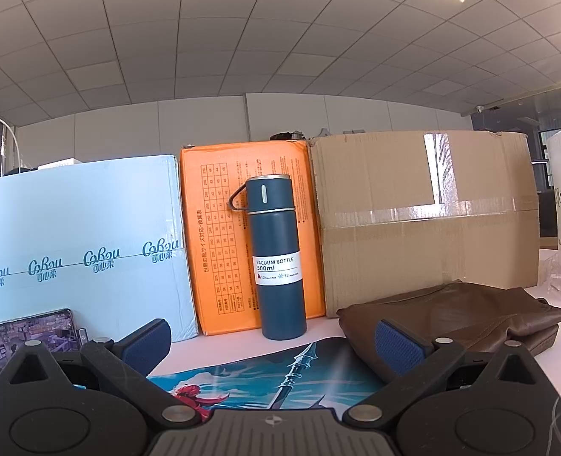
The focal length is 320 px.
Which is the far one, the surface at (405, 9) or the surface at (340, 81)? the surface at (340, 81)
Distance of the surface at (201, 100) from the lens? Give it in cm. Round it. 399 centimetres
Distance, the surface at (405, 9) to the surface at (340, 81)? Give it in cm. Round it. 174 centimetres
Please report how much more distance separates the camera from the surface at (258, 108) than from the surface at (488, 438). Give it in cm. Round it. 410 centimetres
